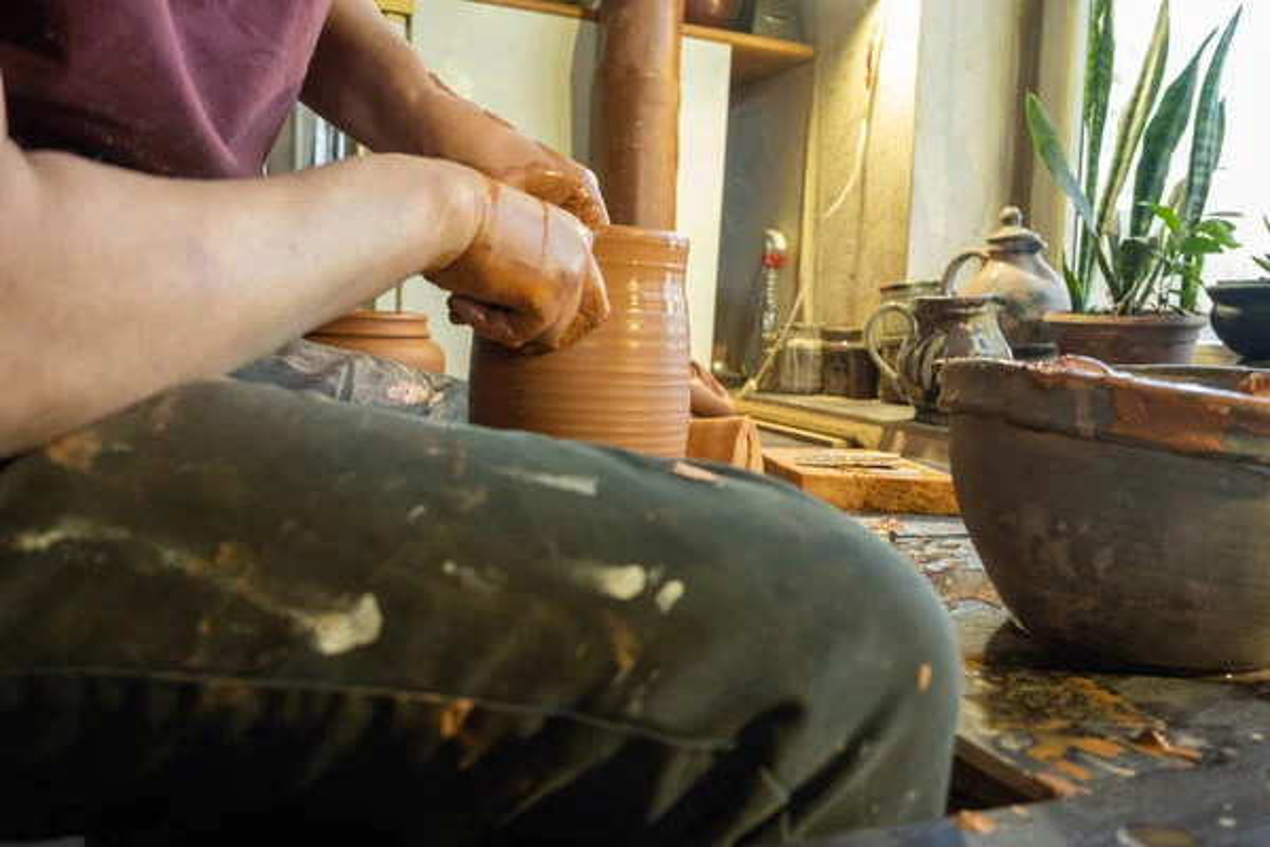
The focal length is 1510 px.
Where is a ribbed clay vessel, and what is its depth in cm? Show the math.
Position in the image: (606, 358)
Opposite edges: (528, 430), (686, 263)
Span in the image = √((686 − 528)² + (430 − 263)²) = 230 px
True span ≈ 18.0 cm
Depth = focal length × true span ÷ span in the image = 1510 × 18.0 ÷ 230 = 118.2 cm
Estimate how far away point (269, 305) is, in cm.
77.9
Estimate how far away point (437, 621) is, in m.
0.733
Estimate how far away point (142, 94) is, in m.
0.848
